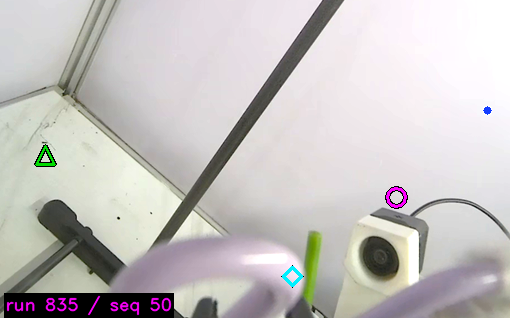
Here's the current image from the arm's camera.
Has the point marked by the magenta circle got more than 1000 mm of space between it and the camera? no
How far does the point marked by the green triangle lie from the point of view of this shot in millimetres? about 609 mm
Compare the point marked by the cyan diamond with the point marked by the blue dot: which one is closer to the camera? the point marked by the cyan diamond
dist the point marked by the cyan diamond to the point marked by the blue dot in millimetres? about 629 mm
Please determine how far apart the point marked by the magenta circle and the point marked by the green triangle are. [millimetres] about 597 mm
